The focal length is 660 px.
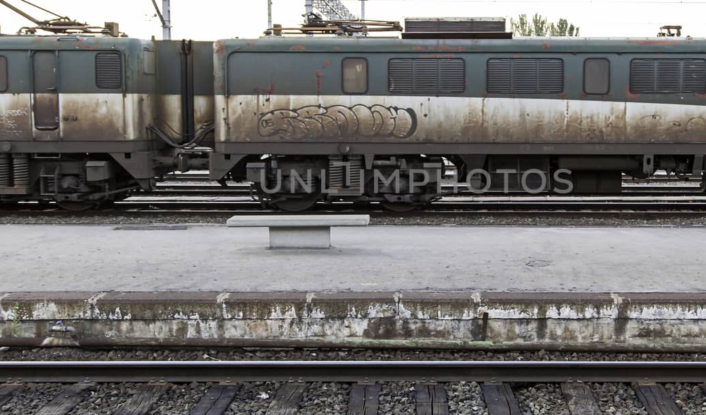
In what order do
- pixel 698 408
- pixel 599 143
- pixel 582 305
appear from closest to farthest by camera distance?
pixel 698 408, pixel 582 305, pixel 599 143

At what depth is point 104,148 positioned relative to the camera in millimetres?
12449

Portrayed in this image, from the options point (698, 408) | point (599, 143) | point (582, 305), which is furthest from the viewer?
point (599, 143)

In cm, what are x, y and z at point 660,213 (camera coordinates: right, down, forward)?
(561, 11, 1170)

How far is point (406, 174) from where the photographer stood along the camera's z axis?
12365 mm

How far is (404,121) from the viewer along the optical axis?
1205 cm

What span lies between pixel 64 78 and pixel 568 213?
9500mm

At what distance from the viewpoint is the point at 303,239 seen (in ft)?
27.7

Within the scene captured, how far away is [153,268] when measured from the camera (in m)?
7.38

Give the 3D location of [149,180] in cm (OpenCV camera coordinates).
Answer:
(-386, -53, 1308)

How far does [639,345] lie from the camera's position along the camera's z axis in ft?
18.5

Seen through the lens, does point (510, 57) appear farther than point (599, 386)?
Yes

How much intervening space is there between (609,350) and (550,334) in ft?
1.72

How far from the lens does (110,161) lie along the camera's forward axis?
41.9 feet

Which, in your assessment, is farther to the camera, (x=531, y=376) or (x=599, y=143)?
(x=599, y=143)

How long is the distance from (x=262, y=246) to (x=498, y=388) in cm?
443

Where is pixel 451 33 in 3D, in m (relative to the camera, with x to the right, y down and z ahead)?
(1.84, -3.25, 12.13)

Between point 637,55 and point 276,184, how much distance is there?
7.03 m

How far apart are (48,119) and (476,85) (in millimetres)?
7782

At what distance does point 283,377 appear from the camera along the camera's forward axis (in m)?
5.23

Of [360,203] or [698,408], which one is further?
[360,203]

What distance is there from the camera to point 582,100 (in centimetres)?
1173

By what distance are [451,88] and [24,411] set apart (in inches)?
350
